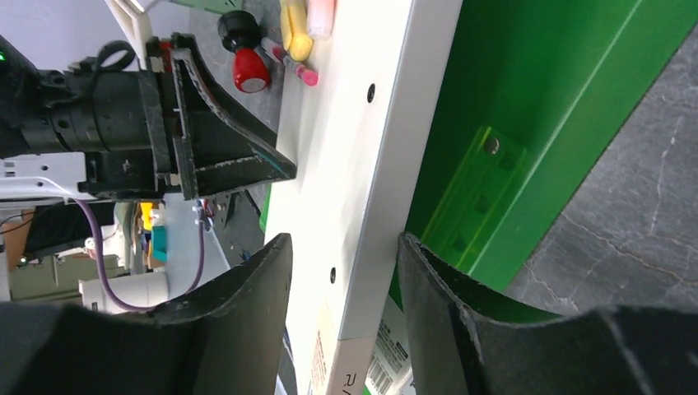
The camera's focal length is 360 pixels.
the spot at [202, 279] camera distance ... 0.596 m.
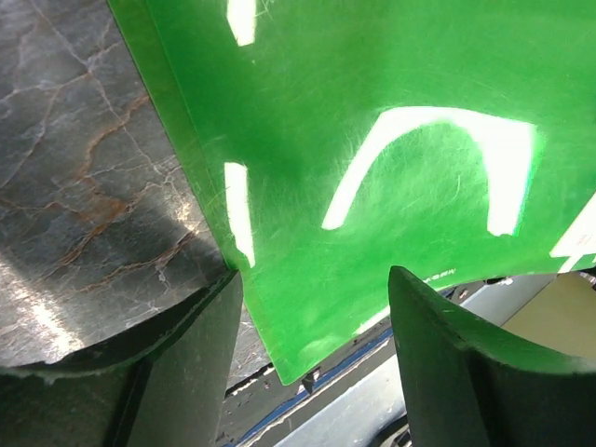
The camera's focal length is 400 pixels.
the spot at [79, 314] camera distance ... 0.118 m.
